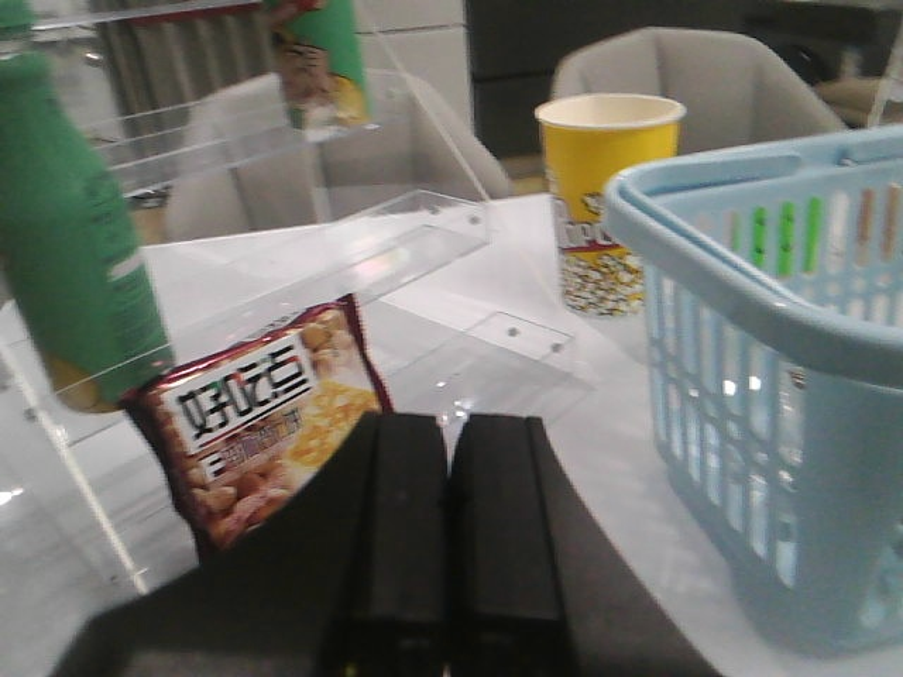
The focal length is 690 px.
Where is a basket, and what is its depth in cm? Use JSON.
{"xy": [769, 243], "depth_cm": 43.2}
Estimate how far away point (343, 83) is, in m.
0.512
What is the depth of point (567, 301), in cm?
65.3
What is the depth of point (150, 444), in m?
0.341
